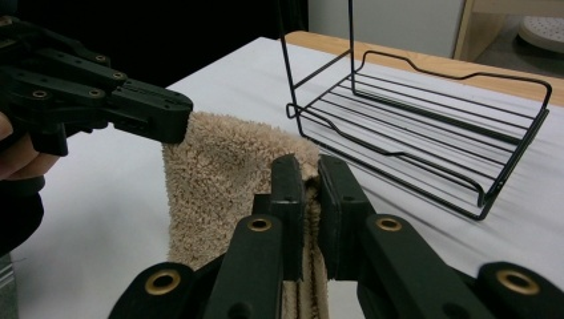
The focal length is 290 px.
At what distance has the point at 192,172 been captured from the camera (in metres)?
0.17

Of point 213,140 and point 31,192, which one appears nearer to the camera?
point 213,140

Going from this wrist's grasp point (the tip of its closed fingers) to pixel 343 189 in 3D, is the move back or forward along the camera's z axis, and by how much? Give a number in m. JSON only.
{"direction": "back", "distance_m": 0.031}

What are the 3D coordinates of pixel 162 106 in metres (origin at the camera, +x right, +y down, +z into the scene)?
(-0.063, -0.028, 0.154)

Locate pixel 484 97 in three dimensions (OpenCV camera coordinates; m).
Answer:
(0.238, -0.072, 0.336)

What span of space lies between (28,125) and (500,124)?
38.8 centimetres

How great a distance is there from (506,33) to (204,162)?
2079mm

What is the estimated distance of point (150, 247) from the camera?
0.883ft

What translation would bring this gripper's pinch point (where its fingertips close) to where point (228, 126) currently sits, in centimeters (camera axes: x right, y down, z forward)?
(-3.5, -2.3, 3.2)

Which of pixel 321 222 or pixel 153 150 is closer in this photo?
pixel 321 222

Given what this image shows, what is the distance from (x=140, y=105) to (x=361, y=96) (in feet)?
0.98

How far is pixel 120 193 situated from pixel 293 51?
373mm

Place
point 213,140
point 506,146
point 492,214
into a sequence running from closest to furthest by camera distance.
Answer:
point 213,140 < point 492,214 < point 506,146

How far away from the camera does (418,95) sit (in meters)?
0.36

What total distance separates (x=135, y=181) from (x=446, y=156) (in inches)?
13.53

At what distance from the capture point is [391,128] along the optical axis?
0.33 meters

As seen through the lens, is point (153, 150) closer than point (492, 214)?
No

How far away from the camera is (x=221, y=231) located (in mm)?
164

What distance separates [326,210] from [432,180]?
22.2cm

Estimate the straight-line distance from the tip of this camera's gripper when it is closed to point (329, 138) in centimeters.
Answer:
23.0

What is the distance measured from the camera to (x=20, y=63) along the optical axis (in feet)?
0.51

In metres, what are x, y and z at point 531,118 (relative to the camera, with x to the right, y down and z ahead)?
(0.258, -0.042, 0.296)

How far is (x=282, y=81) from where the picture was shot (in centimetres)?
45.6

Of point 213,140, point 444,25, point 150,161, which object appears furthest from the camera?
point 444,25

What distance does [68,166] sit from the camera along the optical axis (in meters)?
0.39

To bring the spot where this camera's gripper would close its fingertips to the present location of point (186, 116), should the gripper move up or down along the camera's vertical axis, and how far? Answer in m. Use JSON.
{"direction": "up", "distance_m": 0.031}

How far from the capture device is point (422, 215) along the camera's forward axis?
0.792ft
